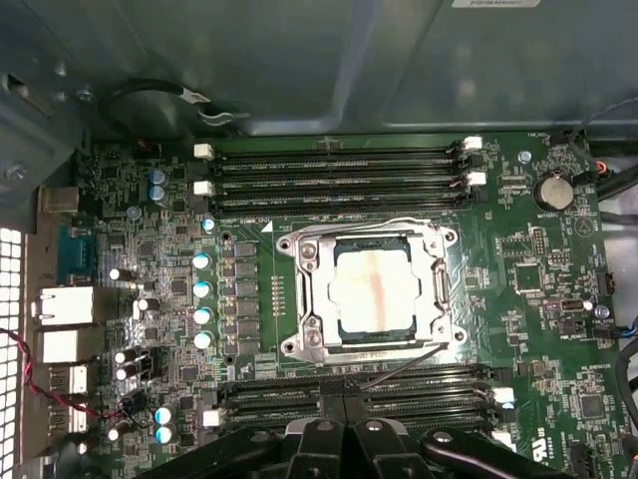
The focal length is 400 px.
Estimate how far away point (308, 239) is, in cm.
21.8
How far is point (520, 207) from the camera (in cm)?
23.3
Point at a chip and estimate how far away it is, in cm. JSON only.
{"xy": [592, 406], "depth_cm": 22.1}
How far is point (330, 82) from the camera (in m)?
0.180
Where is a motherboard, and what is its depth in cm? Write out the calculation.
Position in the image: (277, 266)
Endpoints: (112, 313), (611, 304)
Size in pixels = √((611 − 112)² + (313 − 304)²) = 499 px
Actual size ≈ 28.1 cm
Distance = focal length × actual size ÷ size in pixels = 400 × 28.1 ÷ 499 = 22.5 cm
